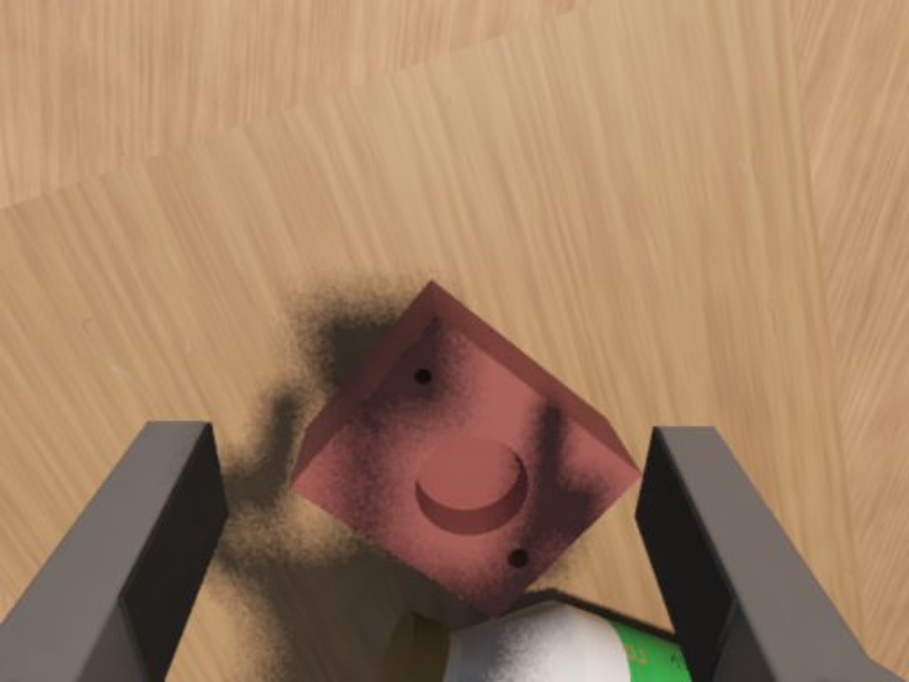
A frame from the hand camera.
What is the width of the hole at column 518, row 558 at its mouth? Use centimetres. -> 0.7 centimetres.
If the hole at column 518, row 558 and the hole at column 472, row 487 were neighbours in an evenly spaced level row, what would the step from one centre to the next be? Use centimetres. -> 3.1 centimetres.
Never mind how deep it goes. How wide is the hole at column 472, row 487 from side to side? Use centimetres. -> 3.4 centimetres.
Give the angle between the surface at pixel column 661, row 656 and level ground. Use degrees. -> 87°.
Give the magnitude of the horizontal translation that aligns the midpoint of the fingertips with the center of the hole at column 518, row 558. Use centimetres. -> 8.6 centimetres.
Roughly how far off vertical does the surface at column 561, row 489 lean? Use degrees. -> 90°.
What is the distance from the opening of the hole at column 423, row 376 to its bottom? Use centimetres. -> 0.6 centimetres.
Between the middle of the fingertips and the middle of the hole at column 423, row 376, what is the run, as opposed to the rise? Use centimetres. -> 1.7 centimetres.
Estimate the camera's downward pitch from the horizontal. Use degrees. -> 70°.
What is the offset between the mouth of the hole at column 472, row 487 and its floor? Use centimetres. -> 1.4 centimetres.
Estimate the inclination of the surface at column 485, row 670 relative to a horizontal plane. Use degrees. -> 62°.
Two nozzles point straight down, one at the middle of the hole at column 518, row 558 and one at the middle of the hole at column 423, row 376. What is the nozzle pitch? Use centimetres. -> 7.0 centimetres.
